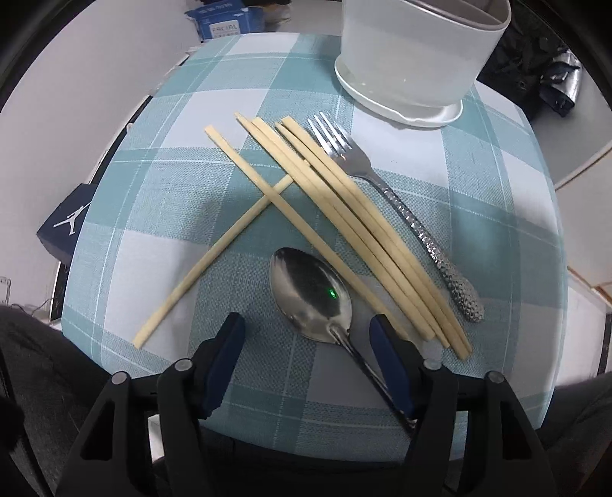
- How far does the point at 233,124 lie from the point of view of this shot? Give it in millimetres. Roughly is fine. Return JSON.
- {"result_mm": 147}
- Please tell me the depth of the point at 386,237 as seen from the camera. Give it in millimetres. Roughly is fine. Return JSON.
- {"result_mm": 126}
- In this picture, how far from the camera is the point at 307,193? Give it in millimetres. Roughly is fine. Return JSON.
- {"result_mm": 131}
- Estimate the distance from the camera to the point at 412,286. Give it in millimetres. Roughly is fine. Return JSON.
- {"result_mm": 121}
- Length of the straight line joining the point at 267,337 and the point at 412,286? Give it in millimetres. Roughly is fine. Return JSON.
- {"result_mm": 84}
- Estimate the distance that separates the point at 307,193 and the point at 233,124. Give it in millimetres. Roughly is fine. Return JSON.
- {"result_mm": 84}
